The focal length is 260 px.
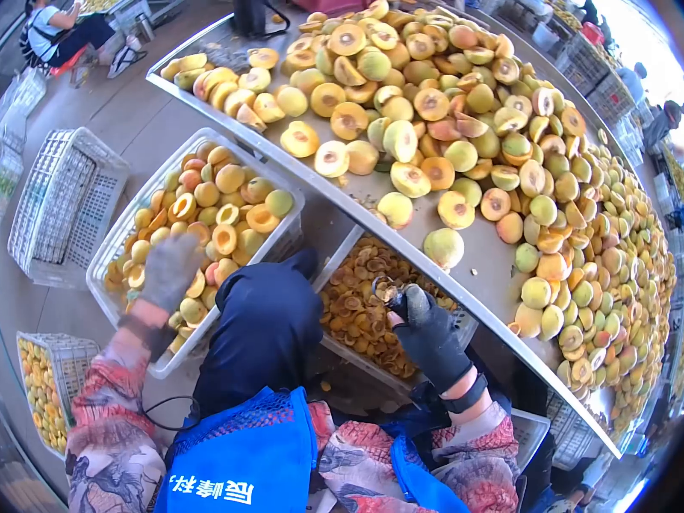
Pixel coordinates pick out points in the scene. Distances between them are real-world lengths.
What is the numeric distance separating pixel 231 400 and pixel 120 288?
0.500 metres

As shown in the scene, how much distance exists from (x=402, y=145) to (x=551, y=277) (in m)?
0.365

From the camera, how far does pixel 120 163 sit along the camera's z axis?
675 mm

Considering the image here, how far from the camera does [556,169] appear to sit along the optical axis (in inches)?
14.62

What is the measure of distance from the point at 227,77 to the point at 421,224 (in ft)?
1.506

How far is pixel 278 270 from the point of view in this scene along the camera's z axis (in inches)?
12.94

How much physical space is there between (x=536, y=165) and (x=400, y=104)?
27.1 cm

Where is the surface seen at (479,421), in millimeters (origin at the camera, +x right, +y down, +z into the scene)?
(185, 217, 261)

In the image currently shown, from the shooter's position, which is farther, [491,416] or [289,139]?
[289,139]

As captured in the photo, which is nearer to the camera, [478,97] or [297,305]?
[297,305]

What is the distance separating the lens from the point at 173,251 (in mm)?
300

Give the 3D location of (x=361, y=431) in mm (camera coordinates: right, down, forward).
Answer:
(28, 211, 266)

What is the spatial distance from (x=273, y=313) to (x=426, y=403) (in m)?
0.238

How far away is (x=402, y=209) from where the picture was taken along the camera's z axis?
0.388 m

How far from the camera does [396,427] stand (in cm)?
31.3

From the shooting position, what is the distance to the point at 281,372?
1.046ft

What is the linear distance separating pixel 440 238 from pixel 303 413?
1.003 feet

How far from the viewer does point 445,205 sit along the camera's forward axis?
1.274 feet

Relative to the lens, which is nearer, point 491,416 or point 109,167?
point 491,416

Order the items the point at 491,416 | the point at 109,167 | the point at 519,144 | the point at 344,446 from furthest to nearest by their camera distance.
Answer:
the point at 109,167
the point at 519,144
the point at 491,416
the point at 344,446

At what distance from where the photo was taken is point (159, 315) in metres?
0.272

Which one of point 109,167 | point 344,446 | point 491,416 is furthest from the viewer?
point 109,167

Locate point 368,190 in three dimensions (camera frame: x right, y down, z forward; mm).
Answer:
(44, -106, 416)
